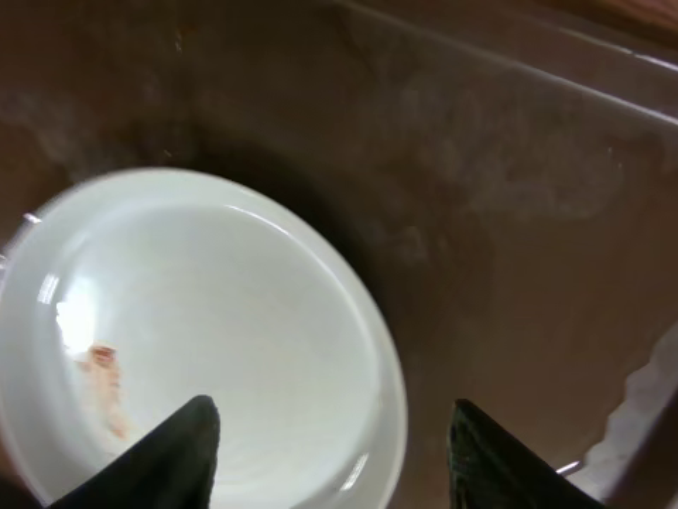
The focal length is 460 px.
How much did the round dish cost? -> I can't tell what the dish cost from a photo.
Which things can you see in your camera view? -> I can see a round white dish with a reddish-brown smear, a shiny brown surface with a raised edge, and two dark gripper fingers.
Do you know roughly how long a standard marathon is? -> About 42.2 kilometres.
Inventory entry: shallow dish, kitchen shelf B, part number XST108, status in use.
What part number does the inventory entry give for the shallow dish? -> The entry gives the part number XST108.
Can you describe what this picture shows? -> It is a view from above, past two dark gripper fingers, of a stained white dish resting on a glossy brown surface.
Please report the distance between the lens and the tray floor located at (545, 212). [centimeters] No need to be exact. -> 17 centimetres.
